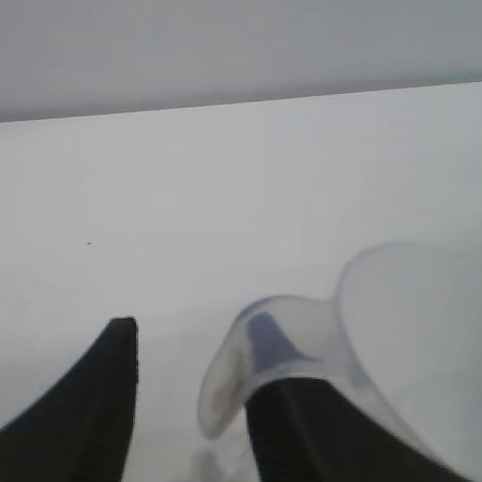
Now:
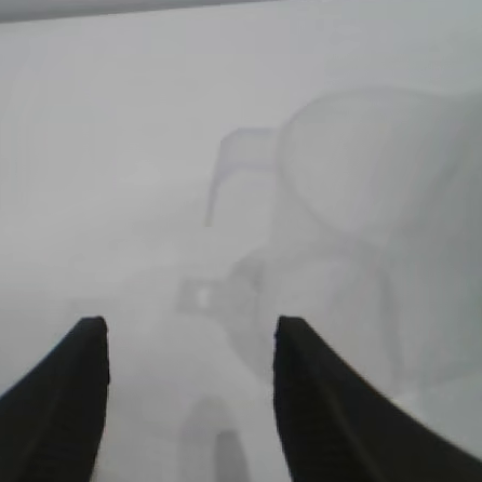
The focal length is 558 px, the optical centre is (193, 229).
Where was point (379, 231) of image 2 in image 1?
[450, 390]
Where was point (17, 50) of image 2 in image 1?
[17, 141]
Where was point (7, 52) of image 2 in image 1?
[5, 143]
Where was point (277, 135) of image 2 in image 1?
[314, 252]
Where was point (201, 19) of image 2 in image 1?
[222, 108]
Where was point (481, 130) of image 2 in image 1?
out of view
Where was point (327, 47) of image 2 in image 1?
[364, 141]
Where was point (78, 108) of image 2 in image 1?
[82, 214]
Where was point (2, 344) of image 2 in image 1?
out of view
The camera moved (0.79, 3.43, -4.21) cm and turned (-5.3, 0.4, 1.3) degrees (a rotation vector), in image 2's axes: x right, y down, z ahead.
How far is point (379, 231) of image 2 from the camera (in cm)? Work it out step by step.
Match in image 1: (450, 390)
Lens distortion: small
Corrected for the turn = (450, 390) rotated by (5.3, -0.4, -1.3) degrees = (443, 329)
Shift in y = 329 - 231 = 98 px
Pixels from centre = 329 - 229 = 100 px
Depth = (focal length * move down - pixels from centre * move ahead) / shift = (558 * 3.43 - 100 * (-4.21)) / 98 = (1913.94 - (-421)) / 98 = 2334.94 / 98 = 23.8 cm
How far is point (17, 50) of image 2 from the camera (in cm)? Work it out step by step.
Match in image 1: (17, 141)
Lens distortion: small
Corrected for the turn = (17, 141) rotated by (5.3, -0.4, -1.3) degrees = (7, 91)
Shift in y = 91 - 50 = 41 px
Pixels from centre = 91 - 229 = -138 px
Depth = (focal length * move down - pixels from centre * move ahead) / shift = (558 * 3.43 - (-138) * (-4.21)) / 41 = (1913.94 - 580.98) / 41 = 1332.96 / 41 = 32.5 cm
